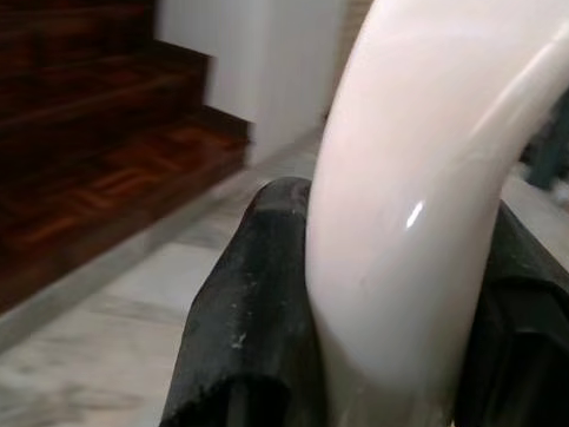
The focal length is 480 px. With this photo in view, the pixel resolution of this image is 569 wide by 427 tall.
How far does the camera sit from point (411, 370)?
59 mm

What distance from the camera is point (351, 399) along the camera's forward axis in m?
0.06

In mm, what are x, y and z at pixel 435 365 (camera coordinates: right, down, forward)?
(19, 19, 59)

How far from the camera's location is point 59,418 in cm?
87.2

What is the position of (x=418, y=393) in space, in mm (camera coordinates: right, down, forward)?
(17, 22, 60)

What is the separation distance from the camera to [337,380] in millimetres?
61

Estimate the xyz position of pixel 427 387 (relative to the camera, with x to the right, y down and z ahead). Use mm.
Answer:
(18, 22, 60)

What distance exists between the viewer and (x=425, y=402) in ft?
0.20

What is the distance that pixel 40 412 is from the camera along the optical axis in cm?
87.8

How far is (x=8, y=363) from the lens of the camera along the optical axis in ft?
3.09

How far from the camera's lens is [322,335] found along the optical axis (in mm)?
60

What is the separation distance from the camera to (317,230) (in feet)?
0.19
